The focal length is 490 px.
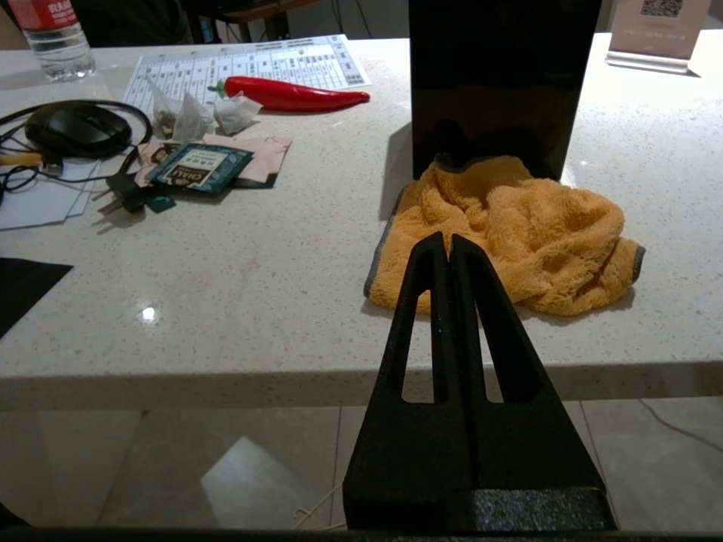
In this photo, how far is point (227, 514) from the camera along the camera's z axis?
110.9 centimetres

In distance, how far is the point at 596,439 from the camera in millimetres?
1133

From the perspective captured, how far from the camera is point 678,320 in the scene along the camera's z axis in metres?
0.30

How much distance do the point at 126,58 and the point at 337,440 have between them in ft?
2.98

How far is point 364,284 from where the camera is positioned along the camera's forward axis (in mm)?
353

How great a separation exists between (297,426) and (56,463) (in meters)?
0.50

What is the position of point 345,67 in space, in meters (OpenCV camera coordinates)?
(-0.021, -0.273, 0.665)

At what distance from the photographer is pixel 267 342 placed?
1.060 ft

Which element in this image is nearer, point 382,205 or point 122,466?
point 382,205

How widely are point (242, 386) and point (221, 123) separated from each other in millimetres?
323

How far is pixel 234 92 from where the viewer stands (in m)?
0.58

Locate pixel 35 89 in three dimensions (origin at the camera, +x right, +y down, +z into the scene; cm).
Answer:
(-42.8, -23.8, 68.3)

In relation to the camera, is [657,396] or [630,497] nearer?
[657,396]

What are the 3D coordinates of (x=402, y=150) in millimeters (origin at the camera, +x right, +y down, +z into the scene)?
(42, -121, 492)

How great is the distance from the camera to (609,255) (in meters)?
0.32

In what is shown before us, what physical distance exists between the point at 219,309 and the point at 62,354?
10.1cm

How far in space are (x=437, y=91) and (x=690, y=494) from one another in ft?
3.70

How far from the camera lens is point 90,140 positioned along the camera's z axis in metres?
0.51

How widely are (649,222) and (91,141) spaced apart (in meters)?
0.52

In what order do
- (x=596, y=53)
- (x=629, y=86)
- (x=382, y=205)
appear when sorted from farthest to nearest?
(x=596, y=53), (x=629, y=86), (x=382, y=205)

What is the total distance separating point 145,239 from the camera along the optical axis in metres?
0.41

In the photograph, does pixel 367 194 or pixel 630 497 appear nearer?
pixel 367 194

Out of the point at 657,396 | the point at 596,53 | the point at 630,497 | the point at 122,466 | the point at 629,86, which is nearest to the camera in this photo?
the point at 657,396
